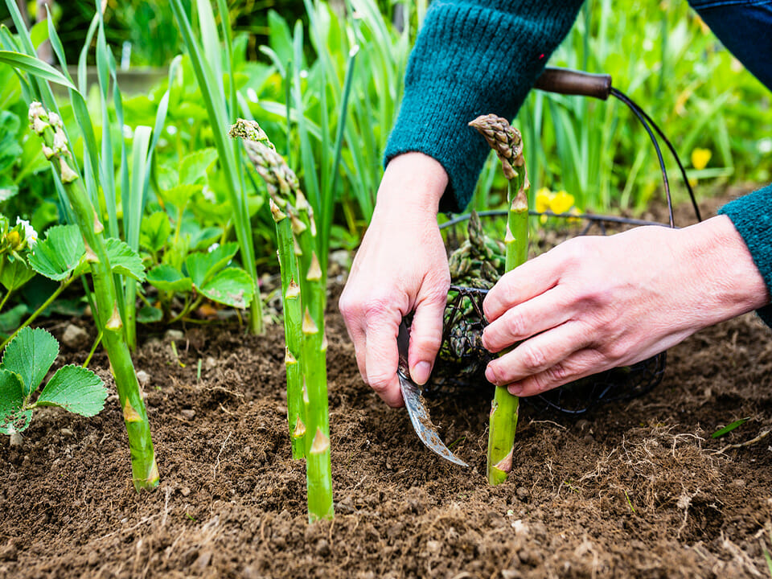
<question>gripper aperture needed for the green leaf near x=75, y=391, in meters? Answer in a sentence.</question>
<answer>Measured across, the green leaf near x=75, y=391 comes to 0.040 m.</answer>
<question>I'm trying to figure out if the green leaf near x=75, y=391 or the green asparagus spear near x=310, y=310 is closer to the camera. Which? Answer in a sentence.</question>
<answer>In the depth comparison of the green leaf near x=75, y=391 and the green asparagus spear near x=310, y=310, the closer one is the green asparagus spear.</answer>
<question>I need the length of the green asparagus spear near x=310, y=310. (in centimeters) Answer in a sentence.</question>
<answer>At full length, the green asparagus spear near x=310, y=310 measures close to 21.1 cm.</answer>
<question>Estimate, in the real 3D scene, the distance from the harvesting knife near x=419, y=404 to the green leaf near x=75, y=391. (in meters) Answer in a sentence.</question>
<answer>The direct distance between the harvesting knife near x=419, y=404 and the green leaf near x=75, y=391 works out to 0.218 m.</answer>
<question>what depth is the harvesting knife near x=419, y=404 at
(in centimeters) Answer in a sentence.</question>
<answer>Seen from the camera, the harvesting knife near x=419, y=404 lies at a depth of 48.7 cm.</answer>
